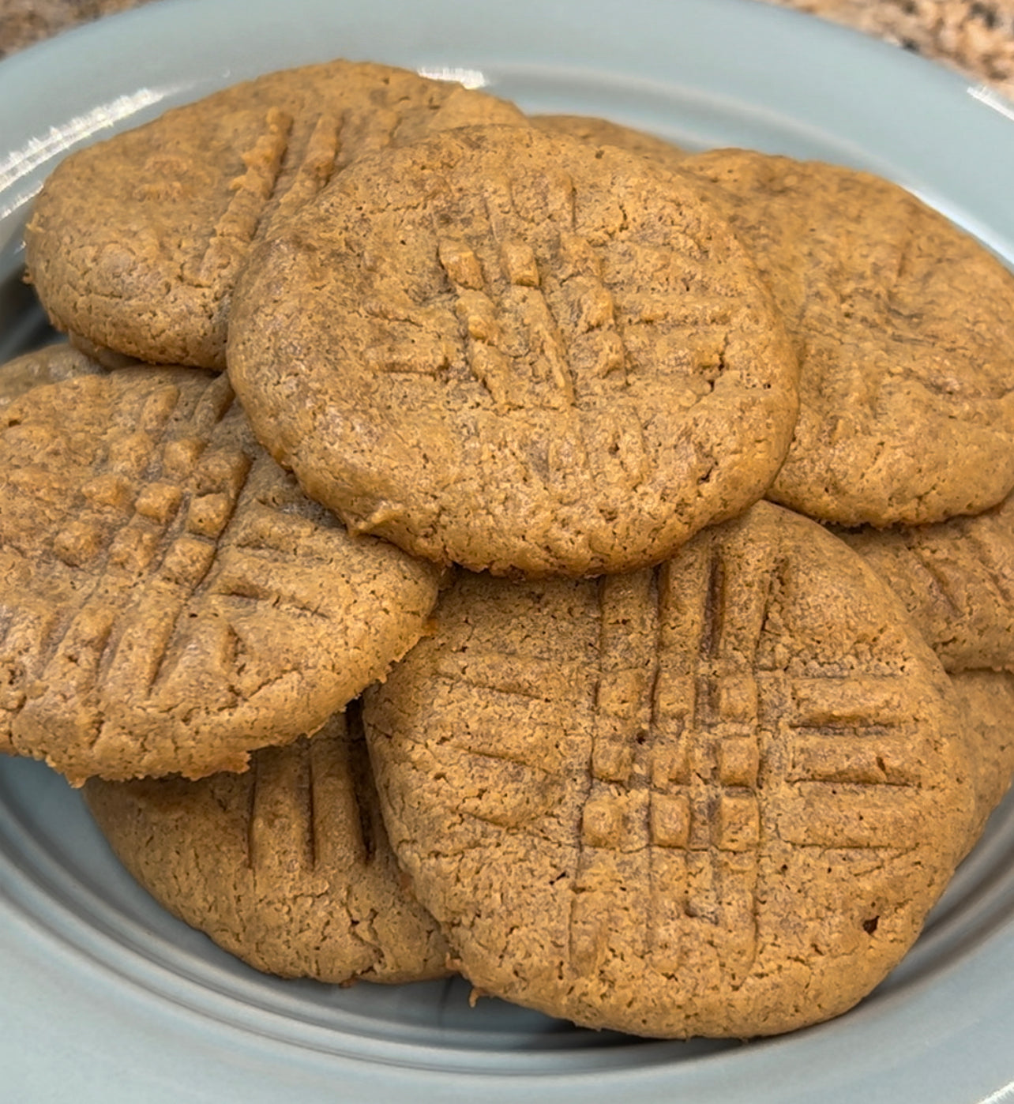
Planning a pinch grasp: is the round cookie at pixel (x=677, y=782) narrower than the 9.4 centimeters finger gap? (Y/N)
Y.
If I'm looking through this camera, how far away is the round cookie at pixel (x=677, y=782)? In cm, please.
Roughly 20.5 centimeters.
